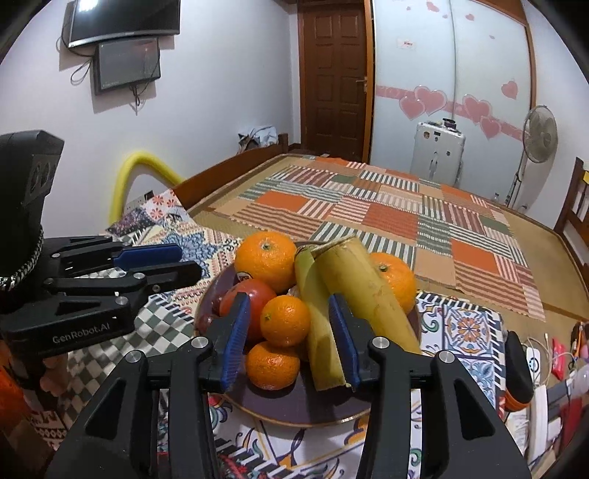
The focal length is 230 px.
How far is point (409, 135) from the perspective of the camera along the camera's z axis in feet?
5.133

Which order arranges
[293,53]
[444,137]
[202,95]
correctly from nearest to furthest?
1. [444,137]
2. [202,95]
3. [293,53]

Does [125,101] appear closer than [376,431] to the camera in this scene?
No

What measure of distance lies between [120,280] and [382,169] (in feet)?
4.060

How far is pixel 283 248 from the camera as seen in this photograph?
204 mm

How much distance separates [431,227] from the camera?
654 millimetres

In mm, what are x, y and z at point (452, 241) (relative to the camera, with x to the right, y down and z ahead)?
(530, -11, 592)

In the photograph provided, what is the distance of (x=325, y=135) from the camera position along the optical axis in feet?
8.164

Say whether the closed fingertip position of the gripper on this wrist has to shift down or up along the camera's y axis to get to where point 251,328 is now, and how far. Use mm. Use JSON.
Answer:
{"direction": "down", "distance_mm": 24}

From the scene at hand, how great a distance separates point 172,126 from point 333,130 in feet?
6.117

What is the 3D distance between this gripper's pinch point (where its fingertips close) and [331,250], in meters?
0.042

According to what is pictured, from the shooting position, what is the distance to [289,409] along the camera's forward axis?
122mm

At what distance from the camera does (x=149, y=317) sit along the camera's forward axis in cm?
20.3

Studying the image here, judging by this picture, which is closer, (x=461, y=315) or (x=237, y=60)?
(x=461, y=315)

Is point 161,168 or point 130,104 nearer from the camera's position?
point 130,104

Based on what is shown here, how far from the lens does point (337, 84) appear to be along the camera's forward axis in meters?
2.044

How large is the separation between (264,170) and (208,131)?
2.509 feet

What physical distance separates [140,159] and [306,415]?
137.7cm

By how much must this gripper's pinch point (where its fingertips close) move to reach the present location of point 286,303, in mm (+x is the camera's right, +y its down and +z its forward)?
(-2, 0, 11)

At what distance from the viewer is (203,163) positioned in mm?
1530

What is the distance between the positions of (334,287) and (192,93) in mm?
1644

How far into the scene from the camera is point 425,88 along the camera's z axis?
125.5 cm

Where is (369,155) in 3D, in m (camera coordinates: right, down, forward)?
(0.727, -0.794, 1.837)

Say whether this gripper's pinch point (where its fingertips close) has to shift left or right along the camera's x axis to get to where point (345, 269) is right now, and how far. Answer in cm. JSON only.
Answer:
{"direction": "right", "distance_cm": 3.2}

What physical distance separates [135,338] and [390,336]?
227mm

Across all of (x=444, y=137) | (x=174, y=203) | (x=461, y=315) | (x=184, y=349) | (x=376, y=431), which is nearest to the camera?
(x=376, y=431)

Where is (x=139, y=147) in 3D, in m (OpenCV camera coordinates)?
(-0.854, -0.561, 1.021)
